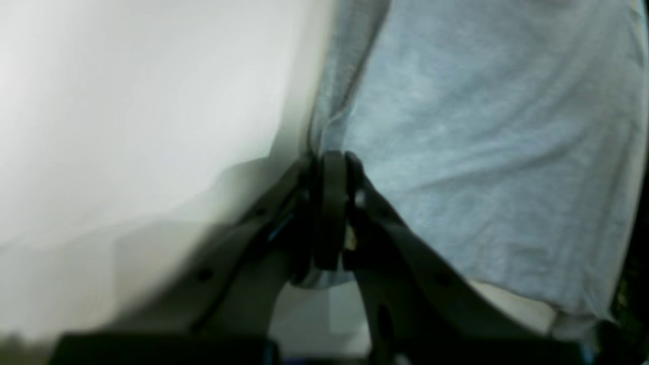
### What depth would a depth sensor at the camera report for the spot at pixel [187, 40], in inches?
3.8 in

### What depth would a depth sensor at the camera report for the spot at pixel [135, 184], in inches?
3.8 in

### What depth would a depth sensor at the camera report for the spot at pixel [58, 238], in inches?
3.5 in

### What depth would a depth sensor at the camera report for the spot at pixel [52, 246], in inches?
3.5 in

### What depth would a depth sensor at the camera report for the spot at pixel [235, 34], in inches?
4.0 in

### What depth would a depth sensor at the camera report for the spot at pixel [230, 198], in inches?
4.5 in

